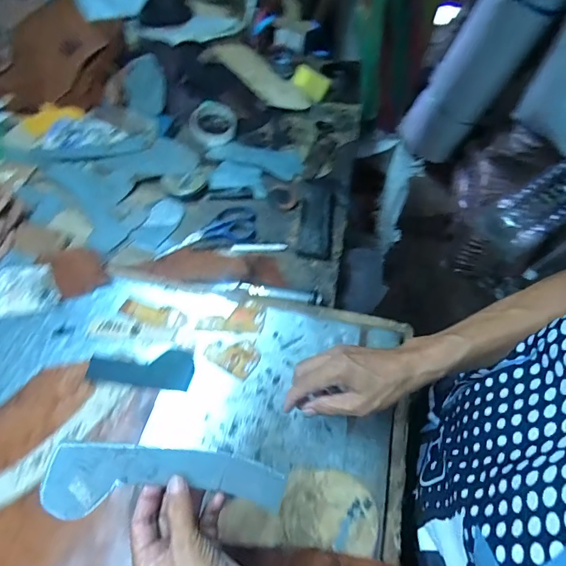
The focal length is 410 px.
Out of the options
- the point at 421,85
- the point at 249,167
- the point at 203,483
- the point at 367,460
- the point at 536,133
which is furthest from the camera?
the point at 421,85

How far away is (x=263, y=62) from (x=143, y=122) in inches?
12.78

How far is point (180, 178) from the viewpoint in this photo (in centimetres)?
71.1

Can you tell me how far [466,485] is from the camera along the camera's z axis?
337 mm

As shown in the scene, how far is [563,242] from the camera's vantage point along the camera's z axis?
1531 millimetres

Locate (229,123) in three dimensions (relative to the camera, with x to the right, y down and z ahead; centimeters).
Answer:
(-10.9, -32.7, 84.4)

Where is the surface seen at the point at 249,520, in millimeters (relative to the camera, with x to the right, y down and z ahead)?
(-36, 254, 441)

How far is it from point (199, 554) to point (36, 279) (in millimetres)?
454

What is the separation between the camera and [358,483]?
1.505 ft

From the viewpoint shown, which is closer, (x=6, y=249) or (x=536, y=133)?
(x=6, y=249)

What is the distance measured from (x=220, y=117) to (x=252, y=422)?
0.618 metres

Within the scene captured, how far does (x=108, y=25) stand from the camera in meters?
0.852

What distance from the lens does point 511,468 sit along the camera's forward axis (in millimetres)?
298

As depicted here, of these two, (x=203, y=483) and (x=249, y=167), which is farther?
(x=249, y=167)

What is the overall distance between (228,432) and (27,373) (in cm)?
26.9

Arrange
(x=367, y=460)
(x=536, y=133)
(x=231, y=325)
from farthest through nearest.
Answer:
(x=536, y=133)
(x=231, y=325)
(x=367, y=460)

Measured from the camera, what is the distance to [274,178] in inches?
30.22

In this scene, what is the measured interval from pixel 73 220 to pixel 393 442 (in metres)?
0.586

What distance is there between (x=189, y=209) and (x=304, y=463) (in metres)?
0.439

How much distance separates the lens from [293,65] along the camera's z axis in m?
0.968

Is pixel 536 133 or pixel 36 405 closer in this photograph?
pixel 36 405

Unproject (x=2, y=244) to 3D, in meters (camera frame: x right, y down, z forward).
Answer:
(-0.419, -0.058, 0.614)

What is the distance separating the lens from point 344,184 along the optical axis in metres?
0.777
